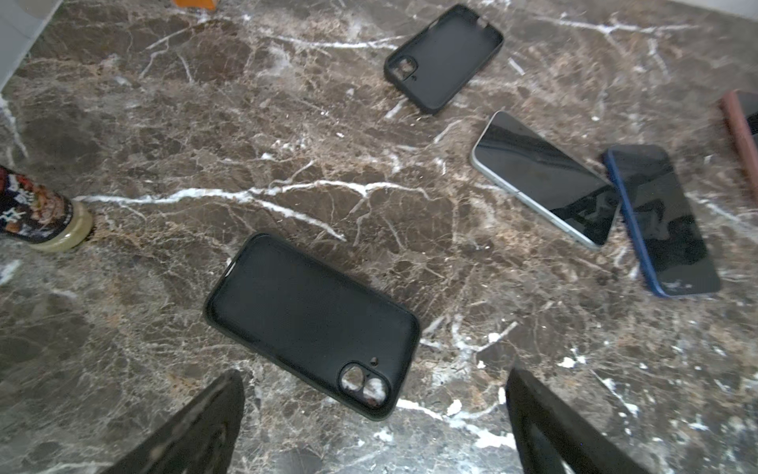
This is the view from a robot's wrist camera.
[request] Which side should I shove the blue phone near <667, 239> from, right or left, so it slides out of the frame across the more distant side edge?
[reply] right
[request] Which direction of camera yaw, right or left, would bring the silver-edged phone near <514, 157> closer to the middle of the image?
[reply] right
[request] Hand placement for shoving the blue phone near <667, 239> toward the gripper: right or left side of it, from the camera's view?
[reply] right
[request] To bring the silver-edged phone near <514, 157> to the middle of the view, should the image content be dragged left or right?
[reply] left
